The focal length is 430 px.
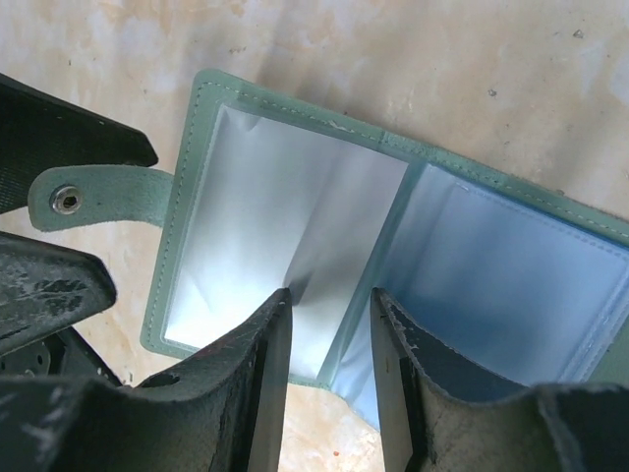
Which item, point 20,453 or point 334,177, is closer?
point 20,453

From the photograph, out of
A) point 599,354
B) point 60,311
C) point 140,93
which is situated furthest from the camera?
point 140,93

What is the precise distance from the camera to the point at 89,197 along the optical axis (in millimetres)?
140

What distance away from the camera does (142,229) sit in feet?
0.755

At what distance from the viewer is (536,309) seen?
0.120 metres

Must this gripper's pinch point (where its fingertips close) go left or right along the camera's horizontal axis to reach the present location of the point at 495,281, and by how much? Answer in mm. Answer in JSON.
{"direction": "right", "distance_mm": 49}

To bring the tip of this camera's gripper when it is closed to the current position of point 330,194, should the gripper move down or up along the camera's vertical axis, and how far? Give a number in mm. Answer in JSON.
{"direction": "up", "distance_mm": 35}

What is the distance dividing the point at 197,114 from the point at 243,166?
21 millimetres

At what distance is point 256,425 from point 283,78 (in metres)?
0.131

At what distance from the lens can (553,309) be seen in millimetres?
117

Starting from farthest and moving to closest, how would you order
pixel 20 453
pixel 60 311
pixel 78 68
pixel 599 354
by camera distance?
pixel 78 68 → pixel 599 354 → pixel 60 311 → pixel 20 453

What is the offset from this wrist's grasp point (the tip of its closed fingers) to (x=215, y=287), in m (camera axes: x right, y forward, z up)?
(-0.041, 0.003, 0.003)

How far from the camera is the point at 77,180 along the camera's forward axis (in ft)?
0.452

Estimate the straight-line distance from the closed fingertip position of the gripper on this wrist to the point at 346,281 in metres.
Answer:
0.008

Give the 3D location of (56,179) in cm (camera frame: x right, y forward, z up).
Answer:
(-7.9, 13.5, 1.7)

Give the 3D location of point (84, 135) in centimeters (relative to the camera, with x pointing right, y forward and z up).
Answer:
(-8.0, 15.2, 3.5)

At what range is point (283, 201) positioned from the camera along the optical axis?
14.2cm

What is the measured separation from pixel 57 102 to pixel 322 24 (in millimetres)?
95

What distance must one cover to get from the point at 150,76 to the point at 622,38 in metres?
0.192

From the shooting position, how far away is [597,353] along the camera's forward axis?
0.114 m

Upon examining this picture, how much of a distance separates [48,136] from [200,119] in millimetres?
58

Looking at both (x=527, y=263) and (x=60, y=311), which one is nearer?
(x=60, y=311)

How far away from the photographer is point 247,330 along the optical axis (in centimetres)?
10.3

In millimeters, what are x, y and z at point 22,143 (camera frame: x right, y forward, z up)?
(-98, 149, 31)

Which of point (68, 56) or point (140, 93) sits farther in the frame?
point (68, 56)

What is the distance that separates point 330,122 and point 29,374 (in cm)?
29.3

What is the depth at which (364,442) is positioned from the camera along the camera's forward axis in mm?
169
